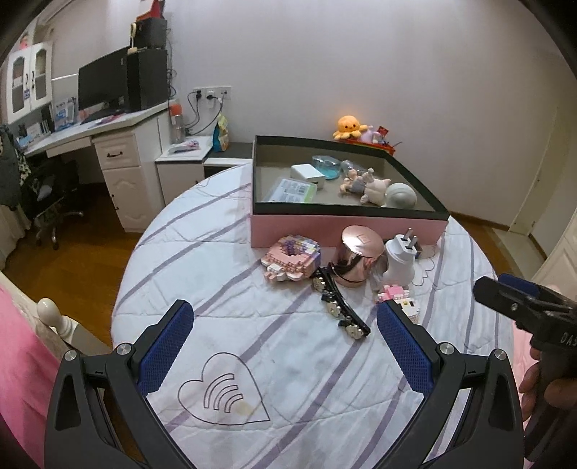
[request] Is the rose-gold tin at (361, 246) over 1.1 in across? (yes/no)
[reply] Yes
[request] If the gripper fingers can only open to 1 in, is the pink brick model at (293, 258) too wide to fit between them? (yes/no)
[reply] Yes
